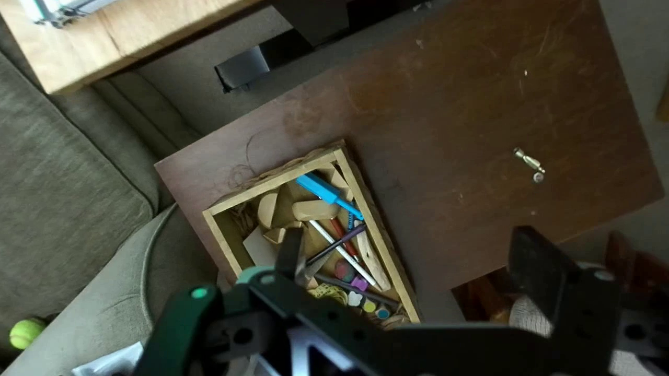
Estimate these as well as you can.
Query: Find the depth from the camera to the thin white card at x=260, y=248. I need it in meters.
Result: 0.573 m or so.
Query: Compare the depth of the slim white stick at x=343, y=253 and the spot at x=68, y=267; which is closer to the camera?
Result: The nearer one is the slim white stick at x=343, y=253.
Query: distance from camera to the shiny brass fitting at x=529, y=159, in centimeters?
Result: I'd say 53.8 cm.
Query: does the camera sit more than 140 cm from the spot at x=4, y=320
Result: no
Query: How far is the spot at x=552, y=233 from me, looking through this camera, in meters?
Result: That's 0.567 m.
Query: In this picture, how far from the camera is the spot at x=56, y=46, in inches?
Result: Roughly 16.1 in.
